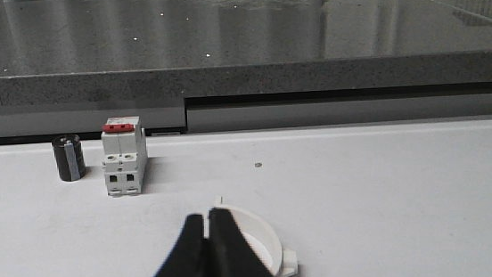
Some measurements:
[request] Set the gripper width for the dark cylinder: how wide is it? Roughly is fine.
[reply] 28mm.
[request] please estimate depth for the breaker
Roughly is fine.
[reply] 445mm.
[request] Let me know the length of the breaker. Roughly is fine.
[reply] 80mm.
